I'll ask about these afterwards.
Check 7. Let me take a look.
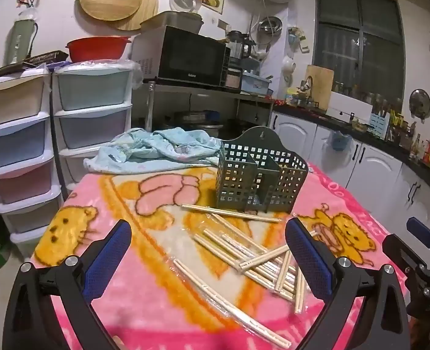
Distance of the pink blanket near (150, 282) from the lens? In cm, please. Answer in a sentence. The camera is separated from the pink blanket near (150, 282) by 20.3cm.
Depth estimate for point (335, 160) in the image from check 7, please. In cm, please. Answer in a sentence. Along the camera's viewing axis, point (335, 160) in the image from check 7 is 129.0cm out.
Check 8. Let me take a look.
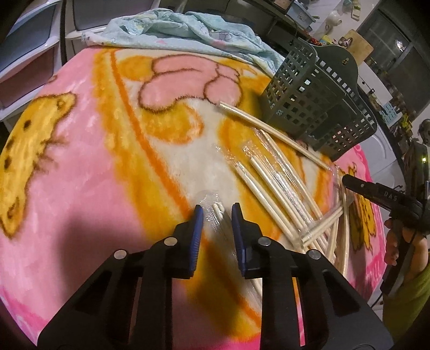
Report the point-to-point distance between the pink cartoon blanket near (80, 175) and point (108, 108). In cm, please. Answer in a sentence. Measured point to point, the pink cartoon blanket near (80, 175) and point (108, 108) are 7.3cm apart.
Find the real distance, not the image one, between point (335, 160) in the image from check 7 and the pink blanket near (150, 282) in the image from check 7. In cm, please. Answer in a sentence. Between point (335, 160) in the image from check 7 and the pink blanket near (150, 282) in the image from check 7, the distance is 153.6cm.
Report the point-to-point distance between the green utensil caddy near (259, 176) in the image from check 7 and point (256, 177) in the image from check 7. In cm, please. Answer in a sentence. The segment joining the green utensil caddy near (259, 176) in the image from check 7 and point (256, 177) in the image from check 7 has a length of 0.6cm.
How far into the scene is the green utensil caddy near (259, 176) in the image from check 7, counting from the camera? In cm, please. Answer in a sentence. The distance between the camera and the green utensil caddy near (259, 176) in the image from check 7 comes out to 35.8cm.
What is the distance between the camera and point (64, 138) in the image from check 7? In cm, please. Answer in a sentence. Point (64, 138) in the image from check 7 lies at roughly 56.0cm from the camera.
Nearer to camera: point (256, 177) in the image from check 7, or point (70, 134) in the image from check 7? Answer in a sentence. In the comparison between point (256, 177) in the image from check 7 and point (70, 134) in the image from check 7, the closer to the camera is point (256, 177) in the image from check 7.
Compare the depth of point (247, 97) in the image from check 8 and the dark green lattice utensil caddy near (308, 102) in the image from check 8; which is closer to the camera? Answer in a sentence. Between point (247, 97) in the image from check 8 and the dark green lattice utensil caddy near (308, 102) in the image from check 8, the one more in the foreground is the dark green lattice utensil caddy near (308, 102) in the image from check 8.
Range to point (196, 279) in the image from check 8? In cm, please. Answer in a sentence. Point (196, 279) in the image from check 8 lies at roughly 9.7cm from the camera.
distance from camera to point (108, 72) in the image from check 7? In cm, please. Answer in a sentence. Along the camera's viewing axis, point (108, 72) in the image from check 7 is 53.0cm out.
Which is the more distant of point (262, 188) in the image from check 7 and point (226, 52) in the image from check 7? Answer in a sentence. Of point (262, 188) in the image from check 7 and point (226, 52) in the image from check 7, the one farther from the camera is point (226, 52) in the image from check 7.
